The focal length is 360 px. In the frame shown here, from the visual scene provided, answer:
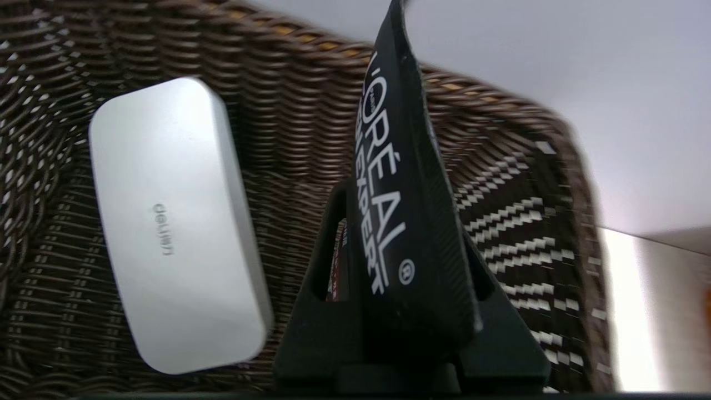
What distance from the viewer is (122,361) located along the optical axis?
0.585 ft

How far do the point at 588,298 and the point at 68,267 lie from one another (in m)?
0.254

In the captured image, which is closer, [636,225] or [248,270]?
[248,270]

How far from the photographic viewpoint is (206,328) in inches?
6.10

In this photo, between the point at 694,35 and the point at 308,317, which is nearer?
the point at 308,317

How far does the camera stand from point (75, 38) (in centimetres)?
16.5

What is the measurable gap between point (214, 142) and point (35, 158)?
10.3 cm

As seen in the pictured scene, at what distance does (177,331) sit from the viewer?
0.507ft

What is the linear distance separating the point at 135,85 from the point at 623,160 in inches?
11.50

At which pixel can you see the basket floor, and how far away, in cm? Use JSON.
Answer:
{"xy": [293, 215], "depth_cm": 23.1}

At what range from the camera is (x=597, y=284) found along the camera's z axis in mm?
158

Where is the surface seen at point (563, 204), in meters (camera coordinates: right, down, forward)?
(0.104, 0.003, 0.175)

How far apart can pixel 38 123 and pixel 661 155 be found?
350 millimetres

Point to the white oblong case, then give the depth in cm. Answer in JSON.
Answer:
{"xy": [173, 221], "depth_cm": 15.7}

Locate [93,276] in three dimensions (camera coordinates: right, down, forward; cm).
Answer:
(-13.7, 4.2, 18.8)

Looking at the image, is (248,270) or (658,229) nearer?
(248,270)

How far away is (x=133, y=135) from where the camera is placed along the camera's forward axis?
16.0cm

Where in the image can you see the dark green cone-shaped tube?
(389,138)

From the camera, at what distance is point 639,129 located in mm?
197

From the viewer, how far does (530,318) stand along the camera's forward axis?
17.7 centimetres
